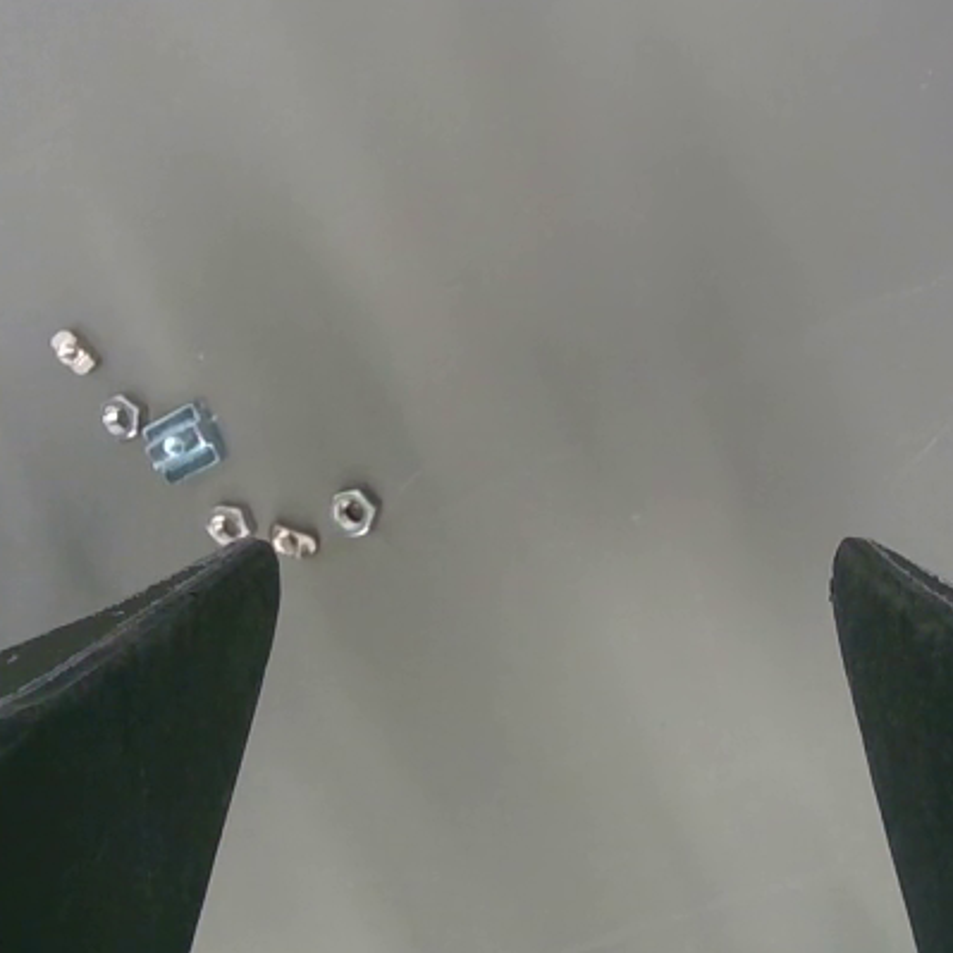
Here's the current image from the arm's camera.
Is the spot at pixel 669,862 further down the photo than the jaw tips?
Yes.

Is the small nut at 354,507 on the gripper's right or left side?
I'm going with left.

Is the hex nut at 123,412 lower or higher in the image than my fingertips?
The hex nut at 123,412 is higher in the image.

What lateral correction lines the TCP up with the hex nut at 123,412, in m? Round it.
Approximately 0.14 metres left.

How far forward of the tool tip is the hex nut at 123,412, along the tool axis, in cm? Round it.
Approximately 11 centimetres.

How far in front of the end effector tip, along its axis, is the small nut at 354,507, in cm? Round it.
I'd say 8 centimetres.

